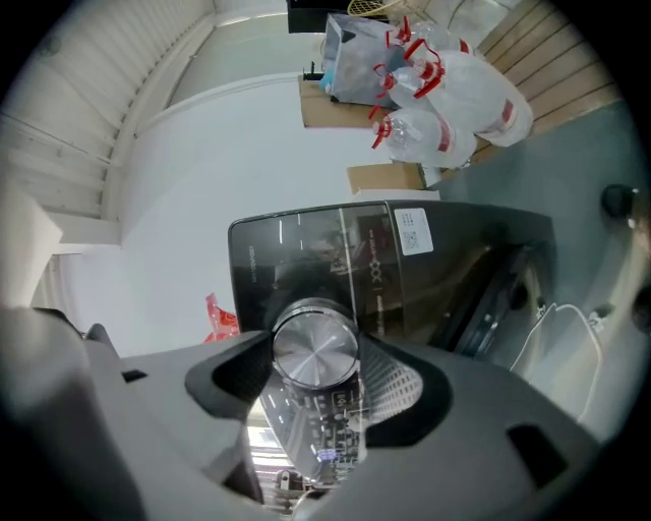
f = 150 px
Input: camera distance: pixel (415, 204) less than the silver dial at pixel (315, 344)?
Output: No.
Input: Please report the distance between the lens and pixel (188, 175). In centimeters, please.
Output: 77.9 cm.
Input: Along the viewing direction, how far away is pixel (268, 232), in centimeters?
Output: 12.3 cm.
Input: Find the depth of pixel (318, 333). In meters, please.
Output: 0.091 m.
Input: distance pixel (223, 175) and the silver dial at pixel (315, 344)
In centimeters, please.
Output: 110.4 cm.
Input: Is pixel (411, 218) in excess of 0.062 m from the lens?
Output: Yes.
